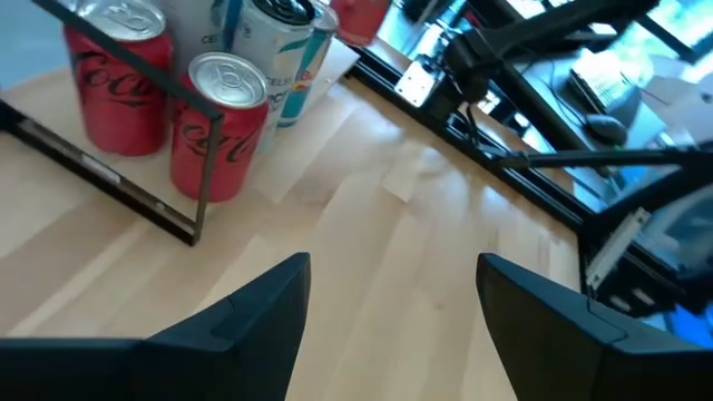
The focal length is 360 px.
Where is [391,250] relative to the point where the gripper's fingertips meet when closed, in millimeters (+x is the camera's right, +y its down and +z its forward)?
(30, 38, 346)

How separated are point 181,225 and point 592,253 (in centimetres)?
65.9

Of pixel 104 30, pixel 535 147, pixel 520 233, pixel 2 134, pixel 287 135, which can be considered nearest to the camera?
pixel 104 30

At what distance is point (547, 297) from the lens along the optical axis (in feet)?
0.243

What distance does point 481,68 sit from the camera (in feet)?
1.813

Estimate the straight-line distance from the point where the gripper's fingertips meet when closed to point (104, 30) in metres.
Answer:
0.246

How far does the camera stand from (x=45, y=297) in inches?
10.88

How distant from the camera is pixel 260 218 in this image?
0.397 metres

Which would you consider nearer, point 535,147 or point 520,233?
point 520,233

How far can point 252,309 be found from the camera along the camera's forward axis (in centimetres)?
6.9

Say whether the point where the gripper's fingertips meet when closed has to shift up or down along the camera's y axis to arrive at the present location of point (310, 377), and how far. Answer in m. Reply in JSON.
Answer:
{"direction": "down", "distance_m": 0.140}

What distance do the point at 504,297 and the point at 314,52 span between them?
309 millimetres

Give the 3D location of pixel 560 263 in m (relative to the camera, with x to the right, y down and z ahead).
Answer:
(0.339, 0.100, 0.604)

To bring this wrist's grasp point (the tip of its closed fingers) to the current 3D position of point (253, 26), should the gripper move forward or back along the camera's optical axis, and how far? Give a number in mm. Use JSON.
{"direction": "forward", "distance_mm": 160}

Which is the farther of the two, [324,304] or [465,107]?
[465,107]

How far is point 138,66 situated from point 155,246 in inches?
7.13

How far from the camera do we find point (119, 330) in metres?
0.286

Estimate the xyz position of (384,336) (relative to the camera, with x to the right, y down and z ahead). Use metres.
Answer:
(0.027, 0.142, 0.387)

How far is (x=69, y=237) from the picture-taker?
0.305m

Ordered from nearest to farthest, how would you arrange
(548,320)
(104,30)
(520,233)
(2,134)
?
(548,320), (104,30), (2,134), (520,233)

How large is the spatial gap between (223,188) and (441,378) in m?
0.300

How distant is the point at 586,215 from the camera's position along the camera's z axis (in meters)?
0.678

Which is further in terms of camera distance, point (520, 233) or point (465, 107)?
point (465, 107)

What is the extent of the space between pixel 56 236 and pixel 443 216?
0.446 metres

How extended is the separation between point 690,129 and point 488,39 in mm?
3138

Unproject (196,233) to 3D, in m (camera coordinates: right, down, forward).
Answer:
(-0.149, 0.026, 0.328)

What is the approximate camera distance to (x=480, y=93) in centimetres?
59.3
